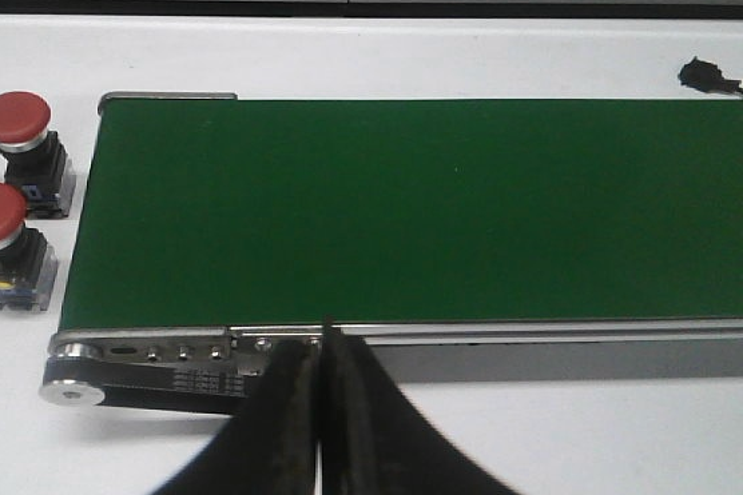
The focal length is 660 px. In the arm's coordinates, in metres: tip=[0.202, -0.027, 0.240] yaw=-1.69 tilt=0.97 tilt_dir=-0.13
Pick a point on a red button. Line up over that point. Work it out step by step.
Red button: pixel (14, 116)
Where the gripper would land: below the image
Offset right in the image ≈ -0.162 m
Offset up in the image ≈ 0.223 m
Image right, in the arm's axes = (cos(yaw), sin(yaw)) = (cos(-1.69), sin(-1.69)) = (-0.119, -0.993)
Image up, in the arm's axes = (-sin(yaw), cos(yaw)) = (0.993, -0.119)
Move = offset right × image right + offset up × image up = -0.162 × (-0.119, -0.993) + 0.223 × (0.993, -0.119) = (0.241, 0.134) m
Target = tip + move = (0.202, -0.027) + (0.241, 0.134) = (0.443, 0.107) m
Length of the move = √(0.241² + 0.134²) = 0.276 m
Lined up already (within 0.02 m)? 0.276 ≥ 0.02, so no
